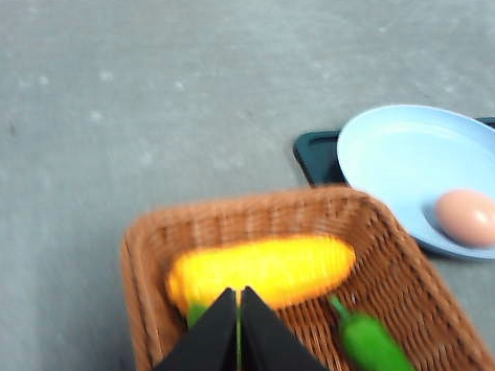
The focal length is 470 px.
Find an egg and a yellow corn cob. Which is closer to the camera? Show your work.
Egg: at (469, 215), depth ≈ 39.5 cm
Yellow corn cob: at (290, 271), depth ≈ 31.7 cm
Comparison: 31.7 < 39.5
Answer: yellow corn cob
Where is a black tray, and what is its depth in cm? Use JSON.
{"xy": [316, 156], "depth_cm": 48.6}
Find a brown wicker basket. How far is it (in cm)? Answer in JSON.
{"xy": [395, 284], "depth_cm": 33.7}
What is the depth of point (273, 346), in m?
0.093
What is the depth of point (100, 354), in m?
0.321
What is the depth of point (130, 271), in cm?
29.2
